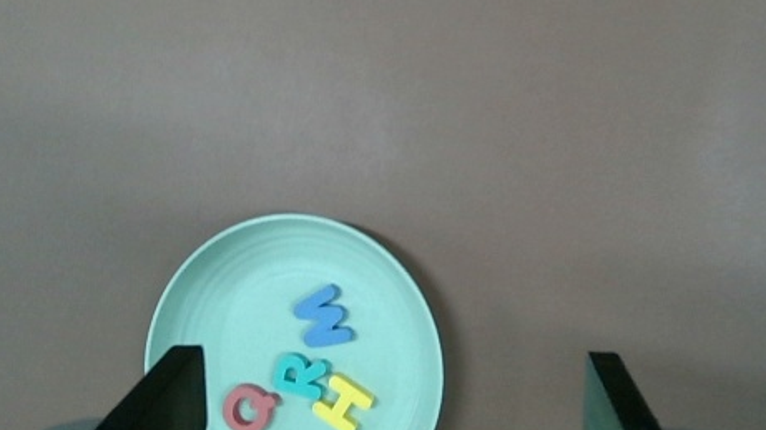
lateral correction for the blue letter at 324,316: Left
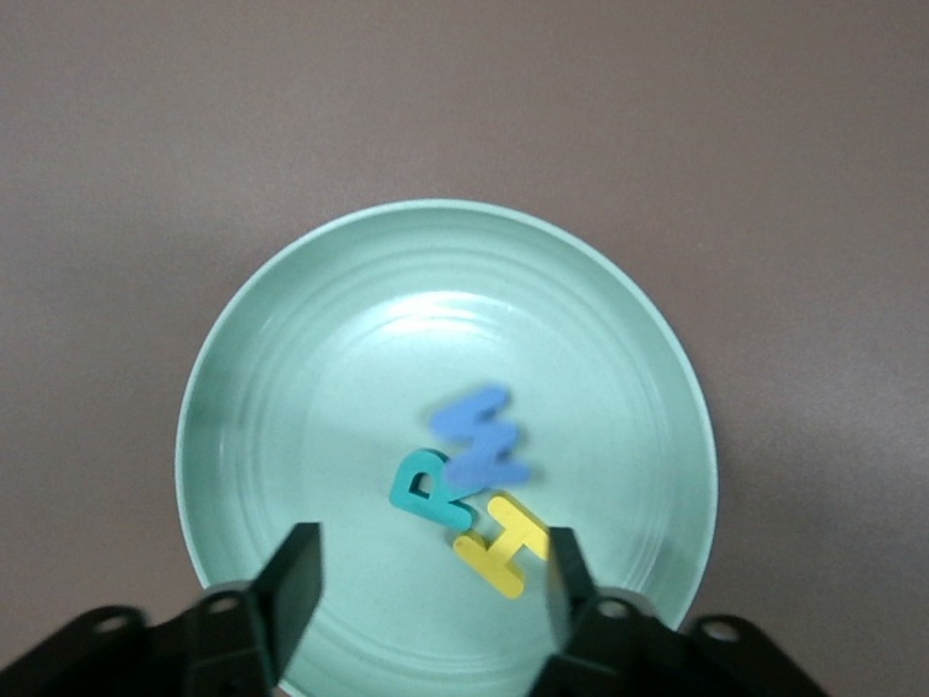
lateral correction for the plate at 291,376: Left
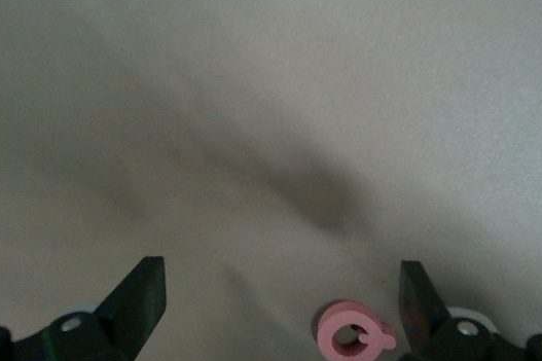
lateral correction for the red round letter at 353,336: Right
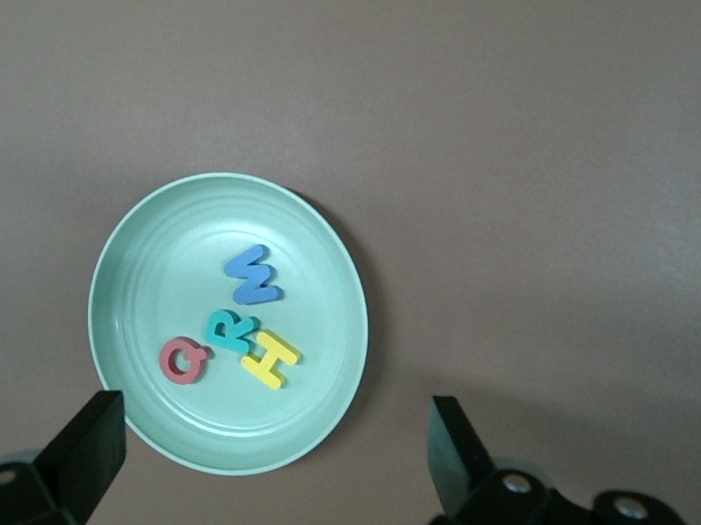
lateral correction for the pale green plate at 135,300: Left
